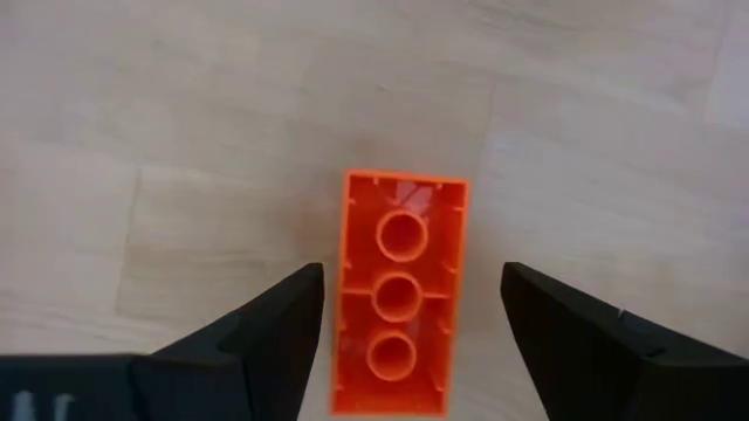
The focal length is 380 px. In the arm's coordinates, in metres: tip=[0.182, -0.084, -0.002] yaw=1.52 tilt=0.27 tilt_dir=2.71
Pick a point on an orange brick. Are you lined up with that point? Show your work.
Orange brick: pixel (402, 306)
Where the gripper would land: (412, 276)
Error right in the image ≈ -0.007 m
Error up in the image ≈ -0.001 m
Image right, in the arm's axes = (cos(yaw), sin(yaw)) = (cos(1.52), sin(1.52)) = (0.051, 0.999)
Image up, in the arm's axes = (-sin(yaw), cos(yaw)) = (-0.999, 0.051)
Move = error right * image right + error up * image up = -0.007 * (0.051, 0.999) + (-0.001) * (-0.999, 0.051) = (0.001, -0.007) m
New position = tip + move = (0.182, -0.084) + (0.001, -0.007) = (0.183, -0.091) m
Length of the move = sqrt(0.001^2 + (-0.007)^2) = 0.007 m
Lined up (within 0.02 m)? 0.007 < 0.02, so yes
